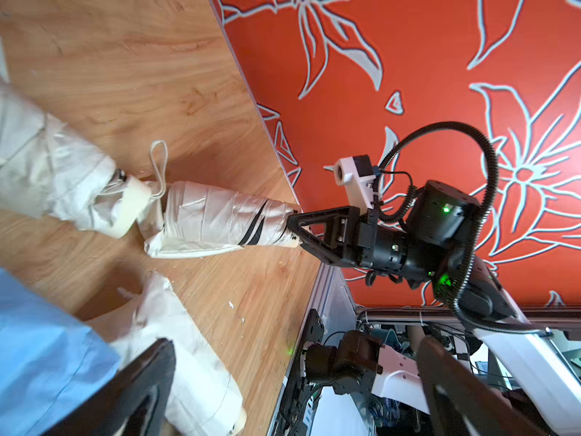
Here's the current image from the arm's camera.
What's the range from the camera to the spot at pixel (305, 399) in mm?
474 mm
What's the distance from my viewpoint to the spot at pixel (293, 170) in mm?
646 mm
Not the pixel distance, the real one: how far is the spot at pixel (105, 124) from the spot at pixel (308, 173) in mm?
452 mm
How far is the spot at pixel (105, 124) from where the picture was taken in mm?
254 mm
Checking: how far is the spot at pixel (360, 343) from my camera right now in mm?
453 mm
